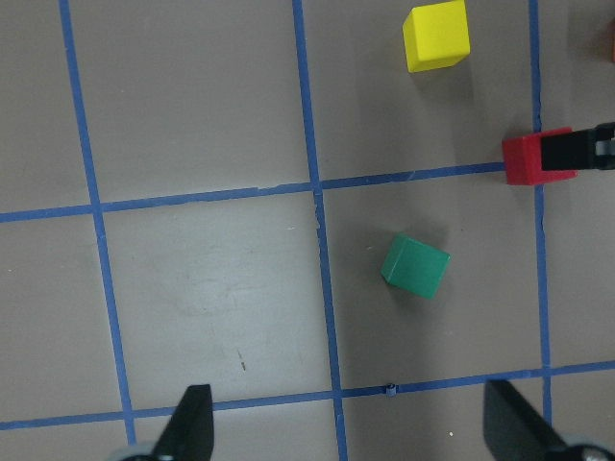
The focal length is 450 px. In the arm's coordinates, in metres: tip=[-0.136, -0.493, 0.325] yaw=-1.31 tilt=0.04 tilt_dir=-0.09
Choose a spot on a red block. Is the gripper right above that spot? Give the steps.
Red block: at (522, 151)
Going straight down, the gripper lands at: (319, 262)
Gap right in the picture: about 0.200 m
Gap up in the picture: about 0.111 m
Picture right, in the arm's axes = (cos(yaw), sin(yaw)) = (cos(-1.31), sin(-1.31)) = (0.258, -0.966)
Picture up, in the arm's axes = (-sin(yaw), cos(yaw)) = (0.966, 0.258)
Move = gap right * picture right + gap up * picture up = 0.200 * (0.258, -0.966) + 0.111 * (0.966, 0.258) = (0.159, -0.165) m
Goal = tip + move = (-0.136, -0.493) + (0.159, -0.165) = (0.023, -0.658) m
Length of the move = sqrt(0.159^2 + (-0.165)^2) = 0.229 m
Lined up (within 0.02 m)? 0.229 >= 0.02, so no
